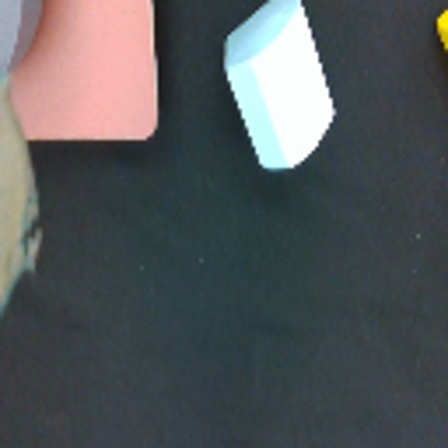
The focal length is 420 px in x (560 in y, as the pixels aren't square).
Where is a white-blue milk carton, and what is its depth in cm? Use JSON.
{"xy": [278, 85], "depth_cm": 23.3}
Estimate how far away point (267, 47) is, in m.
0.226
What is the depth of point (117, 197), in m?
0.308
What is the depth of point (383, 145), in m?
0.299
